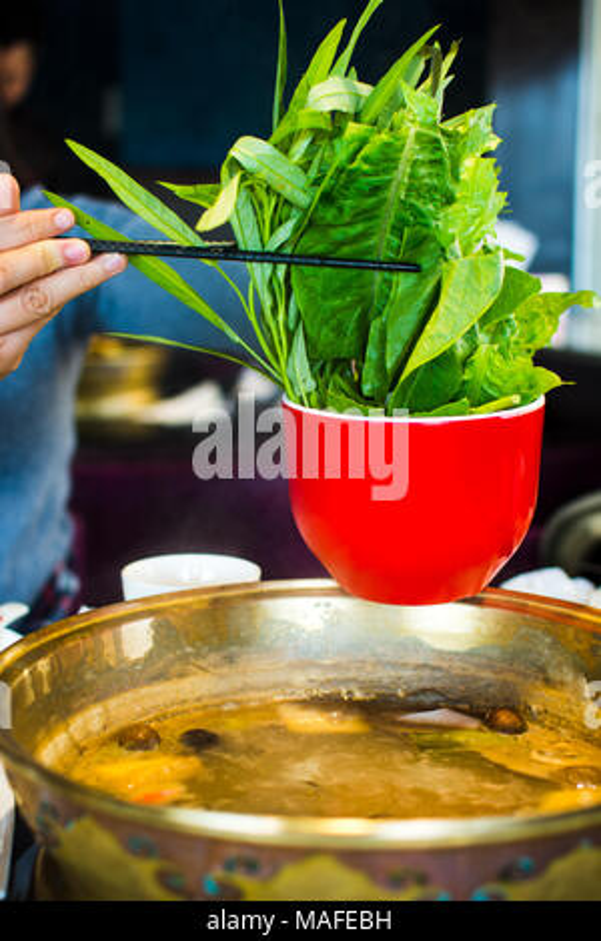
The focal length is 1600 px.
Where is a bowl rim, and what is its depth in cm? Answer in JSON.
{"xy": [415, 419], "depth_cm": 77.2}
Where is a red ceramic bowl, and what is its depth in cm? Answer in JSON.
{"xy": [413, 497], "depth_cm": 79.1}
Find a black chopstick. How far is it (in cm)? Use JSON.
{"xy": [251, 259], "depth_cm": 77.5}
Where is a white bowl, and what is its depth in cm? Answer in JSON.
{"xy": [185, 573], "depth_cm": 111.1}
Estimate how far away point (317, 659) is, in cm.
96.8
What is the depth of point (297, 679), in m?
0.97
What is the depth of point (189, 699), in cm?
95.0
